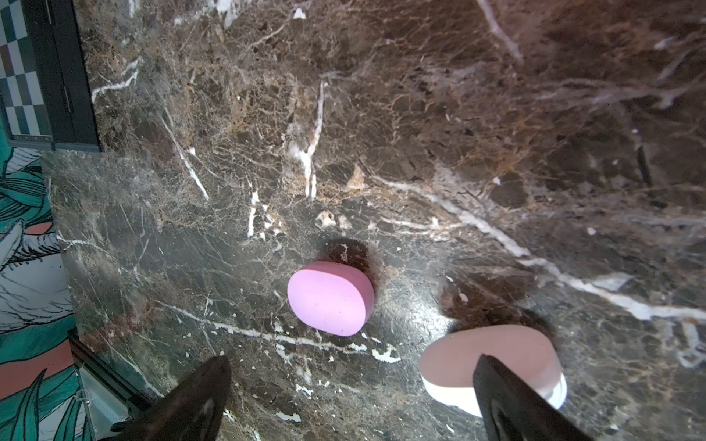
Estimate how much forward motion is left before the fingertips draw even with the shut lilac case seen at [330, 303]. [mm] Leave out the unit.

60

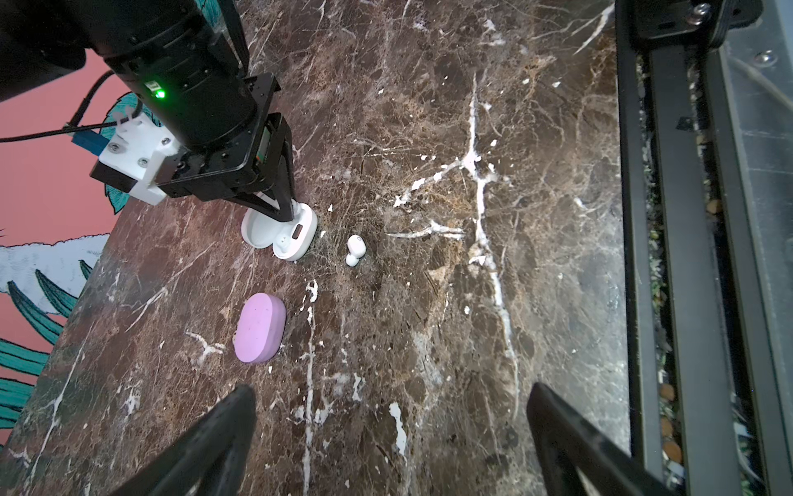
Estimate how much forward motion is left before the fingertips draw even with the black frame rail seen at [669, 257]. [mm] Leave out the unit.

92

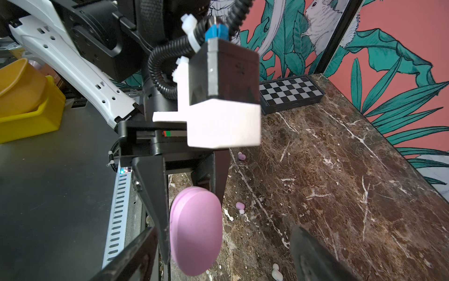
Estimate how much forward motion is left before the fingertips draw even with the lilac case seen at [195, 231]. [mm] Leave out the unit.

16

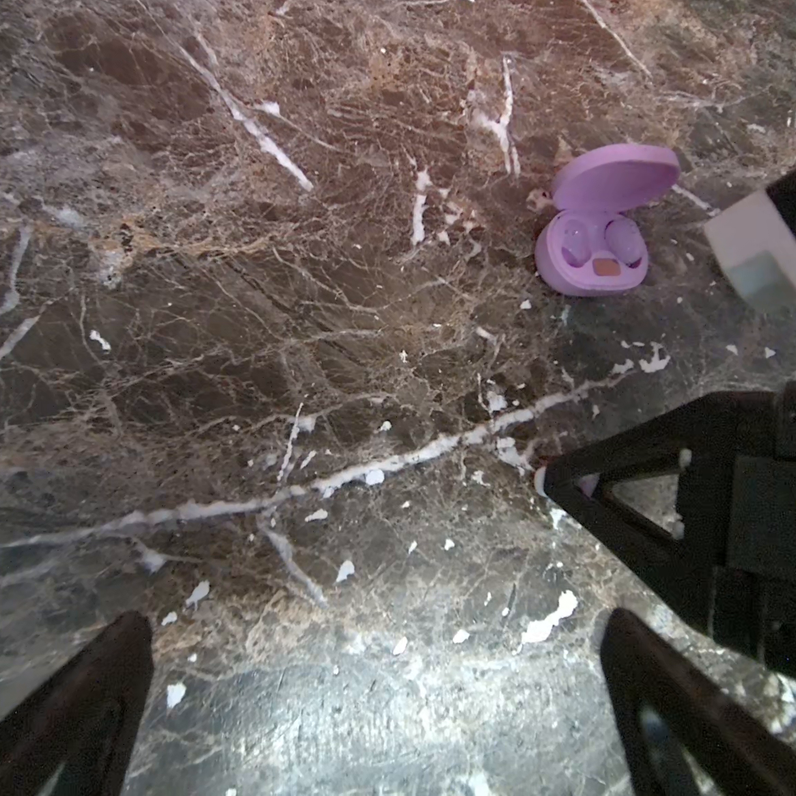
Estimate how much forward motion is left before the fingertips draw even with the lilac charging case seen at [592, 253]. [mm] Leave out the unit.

165

